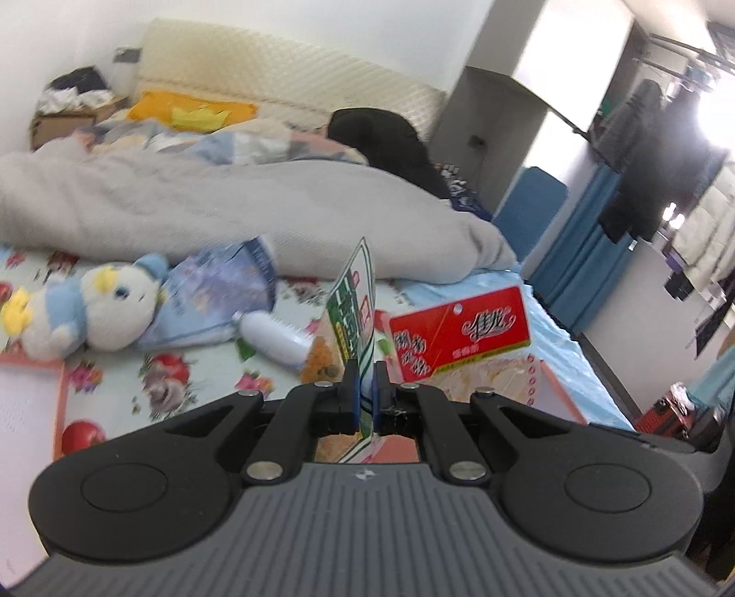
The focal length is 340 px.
Operator: How far is point <208, 42> from where the picture was taken (centimetres)?
Robot: 132 centimeters
Operator: What's the z-distance of point <587, 419> from the camera (centimetres)?
Robot: 65 centimeters
Operator: How far off is point <487, 378> from whoever took this picture (centimetres)?
Robot: 23 centimeters
Operator: I want to know how far point <612, 344> is from the camera. In centimetres, please.
Robot: 201 centimeters
Operator: What's the range from the camera to point <419, 141> (centimetres)?
Robot: 125 centimeters
Operator: Now find how far point <612, 344> is from point <487, 378>. In centimetres, please.
Robot: 248 centimeters
Operator: Out of point <279, 232> and point <164, 360>, which one is the farther away?
Robot: point <279, 232>
Operator: Measure point <164, 360> to point <419, 141>, straight line. In centimetres, please.
Robot: 117 centimeters
